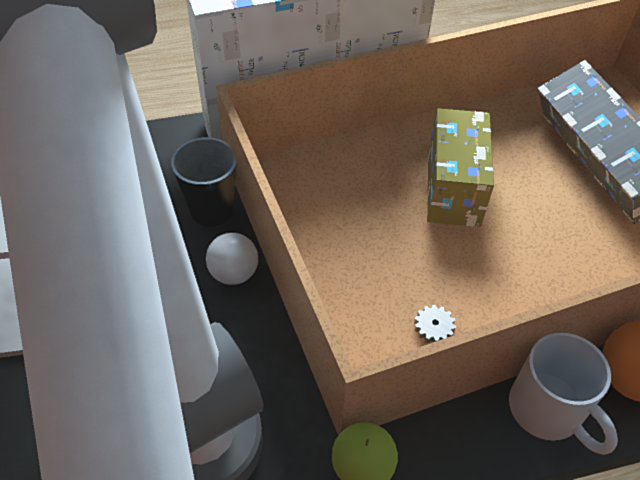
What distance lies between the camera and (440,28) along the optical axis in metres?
2.220

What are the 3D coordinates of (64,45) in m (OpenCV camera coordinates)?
(-0.121, -0.092, 0.331)

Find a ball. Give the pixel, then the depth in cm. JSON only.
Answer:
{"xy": [232, 258], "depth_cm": 74.4}

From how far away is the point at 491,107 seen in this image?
973mm

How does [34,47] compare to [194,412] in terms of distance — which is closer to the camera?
[34,47]

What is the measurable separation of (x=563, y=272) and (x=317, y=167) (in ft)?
1.061

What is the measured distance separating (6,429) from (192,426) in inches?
9.64

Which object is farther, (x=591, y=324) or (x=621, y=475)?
(x=621, y=475)

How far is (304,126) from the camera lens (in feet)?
2.949

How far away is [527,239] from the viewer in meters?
0.830

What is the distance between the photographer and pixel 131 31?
36.7cm

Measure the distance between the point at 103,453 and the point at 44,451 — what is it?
30 mm

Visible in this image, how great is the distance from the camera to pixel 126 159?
0.340 m

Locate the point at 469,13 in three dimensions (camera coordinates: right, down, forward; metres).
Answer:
(0.484, -0.733, 2.273)

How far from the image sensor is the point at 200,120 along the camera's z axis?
0.949 meters

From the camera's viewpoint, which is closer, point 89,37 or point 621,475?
point 89,37

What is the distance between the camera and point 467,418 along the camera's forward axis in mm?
694

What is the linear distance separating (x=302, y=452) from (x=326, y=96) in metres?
0.433
